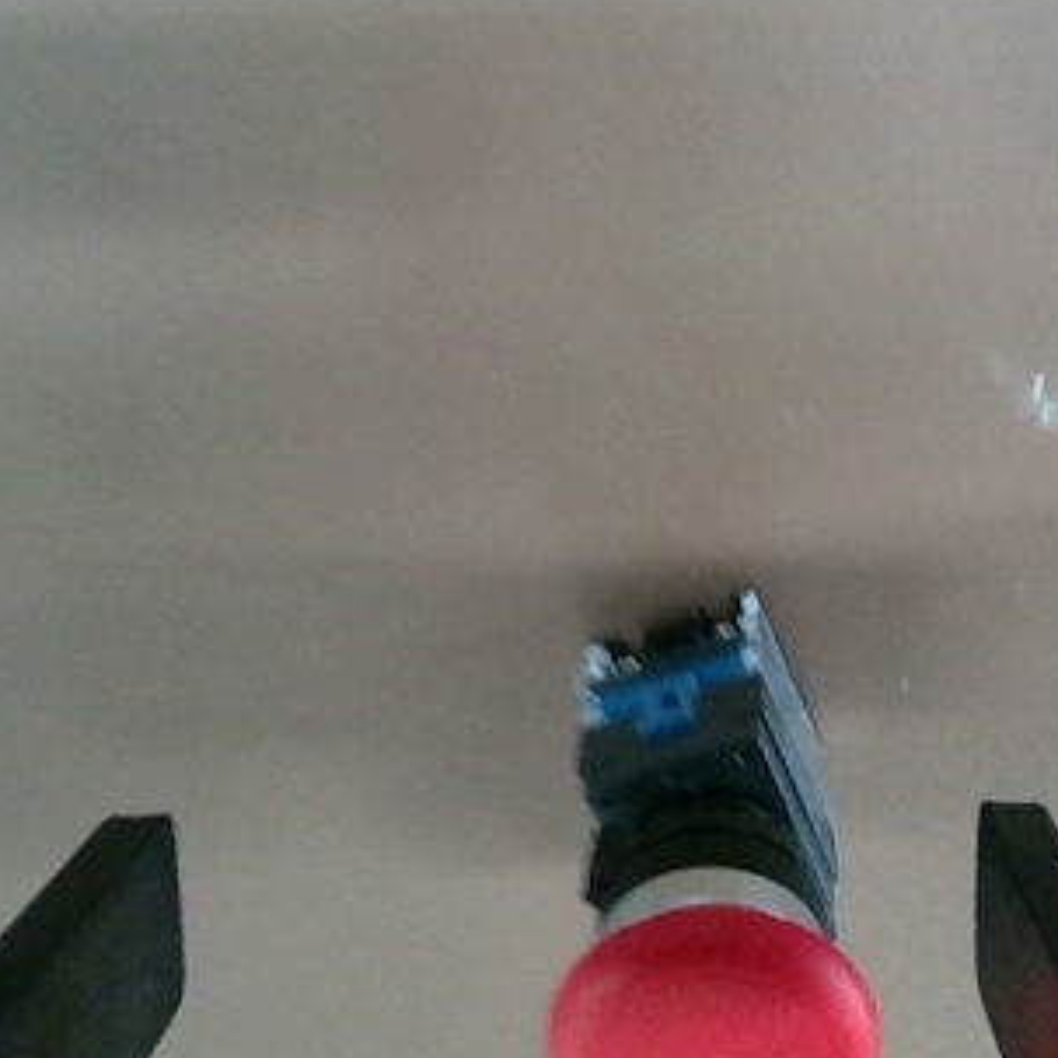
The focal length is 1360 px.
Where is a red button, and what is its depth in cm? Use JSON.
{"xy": [710, 1028], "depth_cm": 15.0}
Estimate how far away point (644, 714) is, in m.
0.195
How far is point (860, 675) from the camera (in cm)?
22.1
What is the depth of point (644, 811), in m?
0.179
